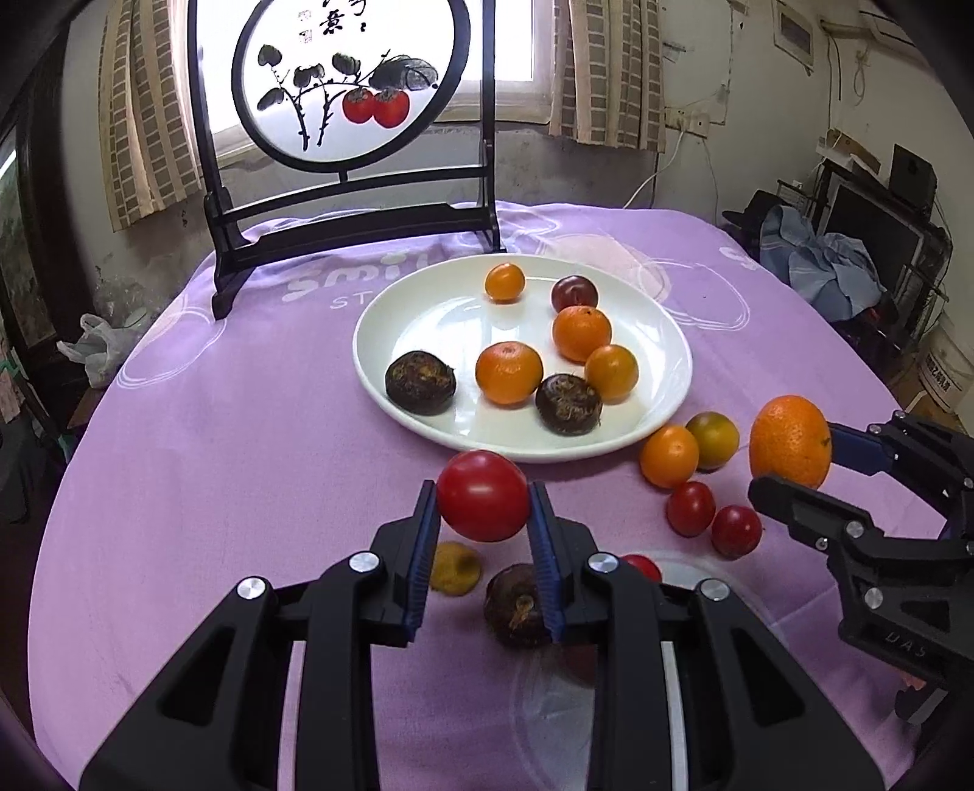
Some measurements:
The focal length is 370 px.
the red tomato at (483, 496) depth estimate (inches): 4.2
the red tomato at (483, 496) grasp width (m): 0.028
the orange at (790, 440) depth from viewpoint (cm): 10.2
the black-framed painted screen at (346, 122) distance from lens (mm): 307
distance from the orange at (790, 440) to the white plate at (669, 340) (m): 0.184
